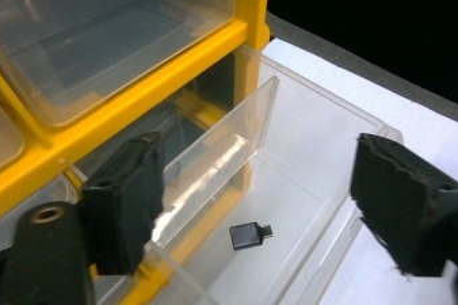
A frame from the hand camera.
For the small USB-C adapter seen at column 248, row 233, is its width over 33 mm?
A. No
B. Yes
A
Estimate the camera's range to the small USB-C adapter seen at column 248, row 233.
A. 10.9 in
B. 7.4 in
B
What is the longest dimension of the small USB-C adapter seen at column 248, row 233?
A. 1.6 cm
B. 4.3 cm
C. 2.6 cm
C
